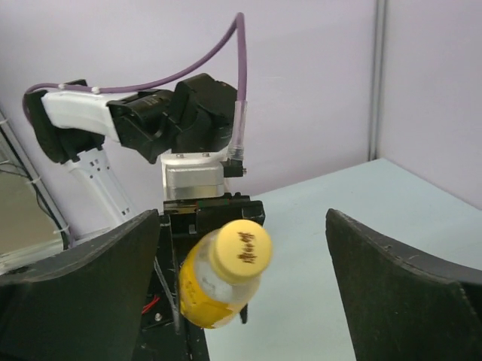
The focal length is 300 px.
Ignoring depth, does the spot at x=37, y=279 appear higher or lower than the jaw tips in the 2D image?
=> In the 2D image, the spot at x=37, y=279 appears lower than the jaw tips.
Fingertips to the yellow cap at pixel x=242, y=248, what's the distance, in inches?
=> Something like 0.6 inches.
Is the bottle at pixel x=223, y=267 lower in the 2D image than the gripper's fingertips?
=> Yes.
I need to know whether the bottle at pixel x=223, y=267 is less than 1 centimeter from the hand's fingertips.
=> no
